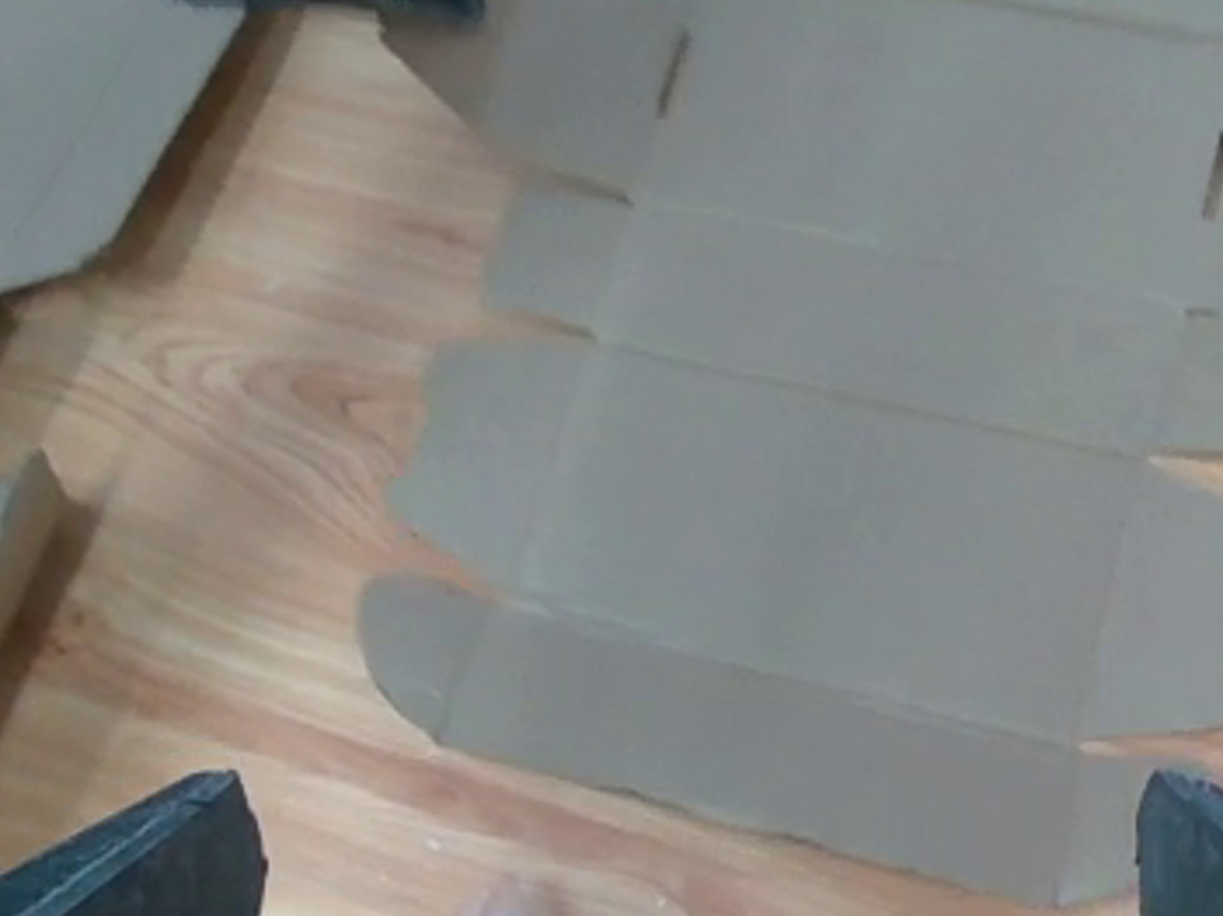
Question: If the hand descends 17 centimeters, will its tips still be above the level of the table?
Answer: yes

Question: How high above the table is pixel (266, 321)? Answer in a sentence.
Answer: It's 0.0 centimeters up.

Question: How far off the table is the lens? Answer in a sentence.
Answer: The camera is at 41.1 centimeters.

